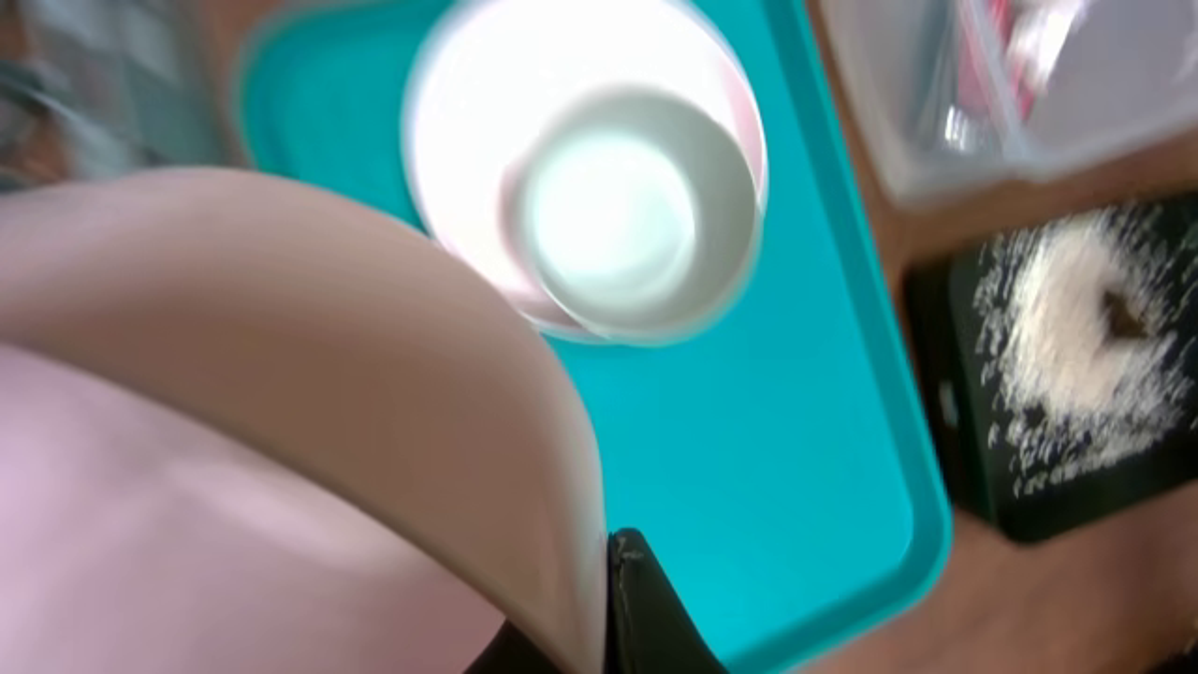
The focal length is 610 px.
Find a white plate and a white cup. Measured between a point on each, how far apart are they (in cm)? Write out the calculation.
White plate: at (521, 55), depth ≈ 31.1 cm
White cup: at (633, 205), depth ≈ 32.9 cm
Difference across the image ≈ 9.4 cm
Depth difference = 32.9 - 31.1 = 1.8 cm
Straight-line distance = √(difference across the image² + depth difference²) = √(9.4² + 1.8²) = 9.6 cm
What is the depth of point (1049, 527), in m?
0.38
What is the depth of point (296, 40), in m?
0.29
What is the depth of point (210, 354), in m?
0.06
